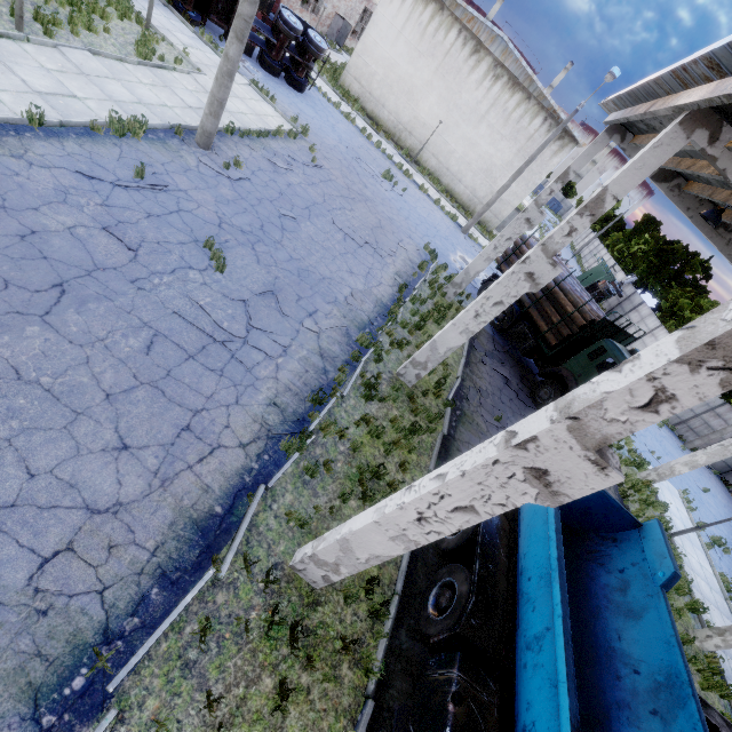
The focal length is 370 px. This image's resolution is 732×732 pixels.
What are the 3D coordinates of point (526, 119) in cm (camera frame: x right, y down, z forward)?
(1103, -1692, 2512)

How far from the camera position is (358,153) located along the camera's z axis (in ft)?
69.7

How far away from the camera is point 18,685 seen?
3666 millimetres

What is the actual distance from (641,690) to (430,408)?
21.9 feet

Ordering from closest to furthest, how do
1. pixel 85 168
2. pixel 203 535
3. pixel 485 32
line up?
pixel 203 535 < pixel 85 168 < pixel 485 32

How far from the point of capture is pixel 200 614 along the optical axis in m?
4.83

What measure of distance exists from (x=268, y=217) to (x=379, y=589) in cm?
1049

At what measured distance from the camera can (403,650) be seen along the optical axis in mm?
6125

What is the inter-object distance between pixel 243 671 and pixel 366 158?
77.1ft

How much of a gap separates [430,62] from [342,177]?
50.9 ft

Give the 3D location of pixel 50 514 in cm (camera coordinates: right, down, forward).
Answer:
(-391, 184, 454)

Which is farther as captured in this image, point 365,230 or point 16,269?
point 365,230

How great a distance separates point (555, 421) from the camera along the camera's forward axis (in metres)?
2.96

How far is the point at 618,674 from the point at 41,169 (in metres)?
13.9

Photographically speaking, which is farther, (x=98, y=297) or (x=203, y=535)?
(x=98, y=297)

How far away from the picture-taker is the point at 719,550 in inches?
715

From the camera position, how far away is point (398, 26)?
25.0 meters

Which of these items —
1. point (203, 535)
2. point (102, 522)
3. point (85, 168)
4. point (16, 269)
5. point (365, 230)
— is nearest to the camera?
point (102, 522)

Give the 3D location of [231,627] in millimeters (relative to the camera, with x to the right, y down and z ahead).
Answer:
(-1816, 3531, 4945)

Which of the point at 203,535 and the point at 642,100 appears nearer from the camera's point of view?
the point at 203,535

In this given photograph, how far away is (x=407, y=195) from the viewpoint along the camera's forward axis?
22.4 metres

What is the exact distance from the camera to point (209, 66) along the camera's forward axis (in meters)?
15.8

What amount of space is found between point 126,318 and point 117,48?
38.3 ft
